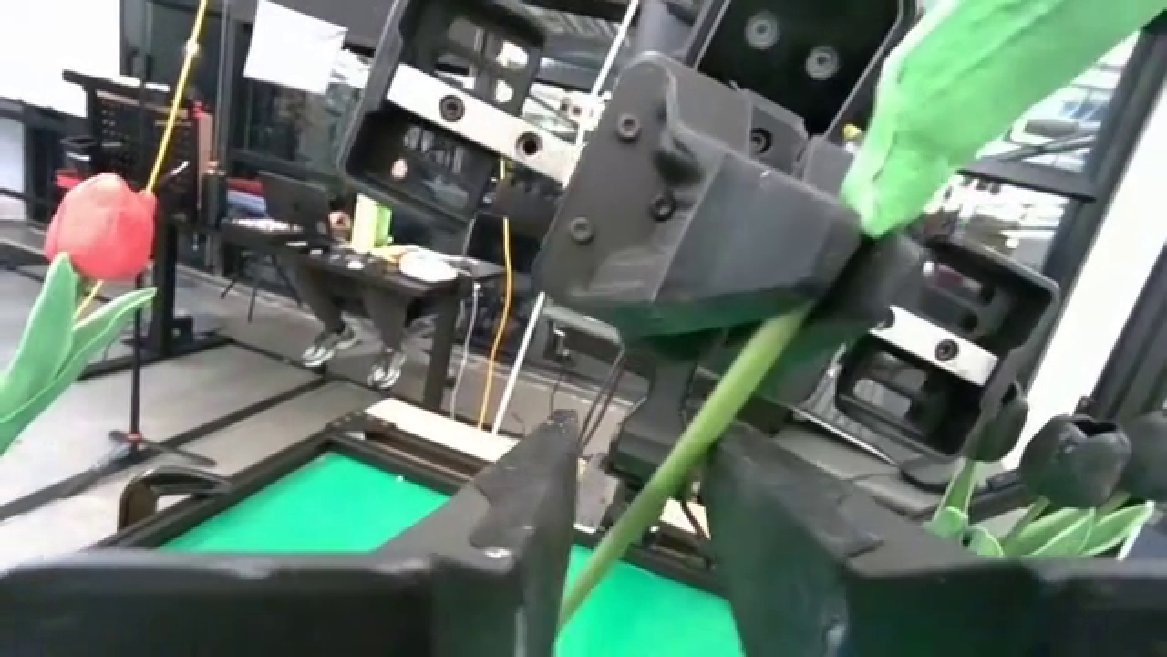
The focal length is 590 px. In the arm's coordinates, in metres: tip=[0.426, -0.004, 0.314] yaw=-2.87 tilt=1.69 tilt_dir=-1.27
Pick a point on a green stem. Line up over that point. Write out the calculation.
Green stem: pixel (752, 365)
Where the gripper would land: (643, 438)
Gap right in the picture ≈ 0.012 m
Gap up in the picture ≈ -0.009 m, ignoring height (the point only appears above the landing spot because of the viewpoint)
Picture right, in the arm's axes = (cos(yaw), sin(yaw)) = (cos(-2.87), sin(-2.87)) = (-0.963, -0.268)
Picture up, in the arm's axes = (-sin(yaw), cos(yaw)) = (0.268, -0.963)
Move = gap right × picture right + gap up × picture up = 0.012 × (-0.963, -0.268) + (-0.009) × (0.268, -0.963) = (-0.014, 0.005) m
New position = tip + move = (0.426, -0.004) + (-0.014, 0.005) = (0.412, 0.001) m
Distance to move = √((-0.014)² + 0.005²) = 0.015 m
Lined up before moving (within 0.02 m)? 0.015 < 0.02, so yes
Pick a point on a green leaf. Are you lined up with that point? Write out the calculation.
Green leaf: pixel (1127, 519)
Where the gripper would land: (643, 438)
Gap right in the picture ≈ 0.295 m
Gap up in the picture ≈ 0.178 m, ignoring height (the point only appears below the landing spot because of the viewpoint)
Picture right, in the arm's axes = (cos(yaw), sin(yaw)) = (cos(-2.87), sin(-2.87)) = (-0.963, -0.268)
Picture up, in the arm's axes = (-sin(yaw), cos(yaw)) = (0.268, -0.963)
Move = gap right × picture right + gap up × picture up = 0.295 × (-0.963, -0.268) + 0.178 × (0.268, -0.963) = (-0.236, -0.250) m
New position = tip + move = (0.426, -0.004) + (-0.236, -0.250) = (0.190, -0.254) m
Distance to move = √((-0.236)² + (-0.250)²) = 0.344 m
Lined up (within 0.02 m)? 0.344 ≥ 0.02, so no
